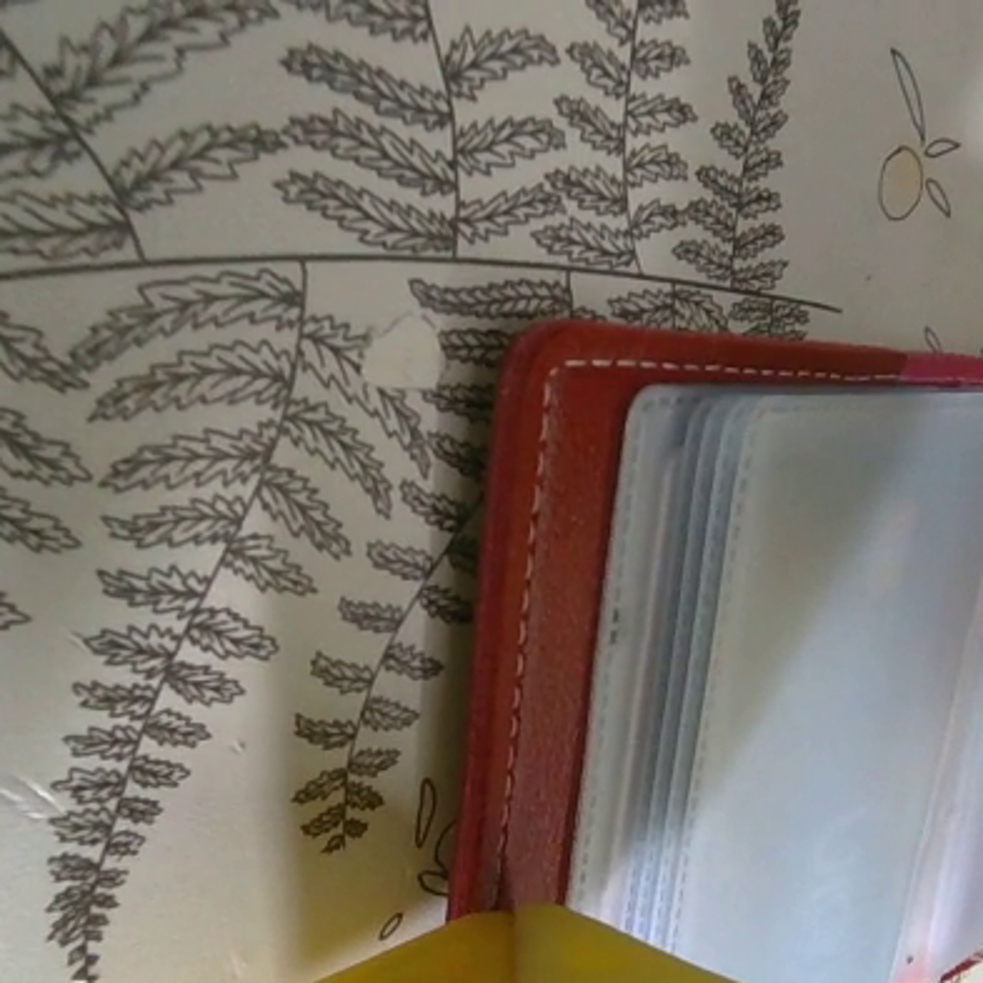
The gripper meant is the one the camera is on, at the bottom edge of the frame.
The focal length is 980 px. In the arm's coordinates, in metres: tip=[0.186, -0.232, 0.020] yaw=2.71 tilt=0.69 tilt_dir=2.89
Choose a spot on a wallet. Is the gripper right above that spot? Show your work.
Wallet: pixel (786, 574)
Where the gripper would land: (467, 919)
Gap right in the image: about 0.031 m
Gap up in the image: about 0.033 m
Image right, in the arm's axes = (cos(yaw), sin(yaw)) = (cos(2.71), sin(2.71)) = (-0.908, 0.418)
Image up, in the arm's axes = (-sin(yaw), cos(yaw)) = (-0.418, -0.908)
Move = gap right * image right + gap up * image up = 0.031 * (-0.908, 0.418) + 0.033 * (-0.418, -0.908) = (-0.042, -0.017) m
Goal = tip + move = (0.186, -0.232) + (-0.042, -0.017) = (0.144, -0.249) m
Length of the move = sqrt((-0.042)^2 + (-0.017)^2) = 0.045 m
Lined up (within 0.02 m)? 0.045 >= 0.02, so no
